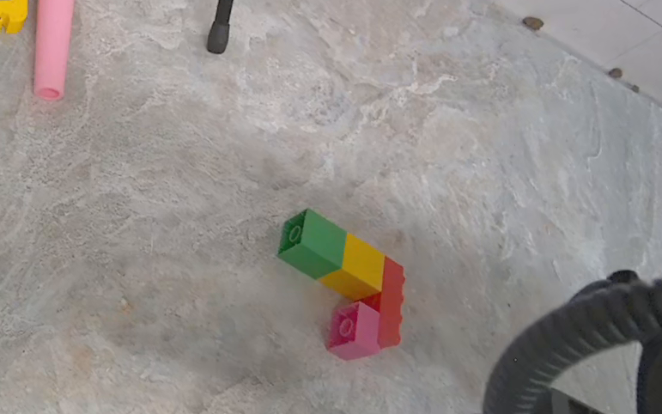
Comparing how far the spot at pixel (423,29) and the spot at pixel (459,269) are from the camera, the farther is the spot at pixel (423,29).
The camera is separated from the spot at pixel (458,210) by 24.4 inches.
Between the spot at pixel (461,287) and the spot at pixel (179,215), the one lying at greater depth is the spot at pixel (461,287).
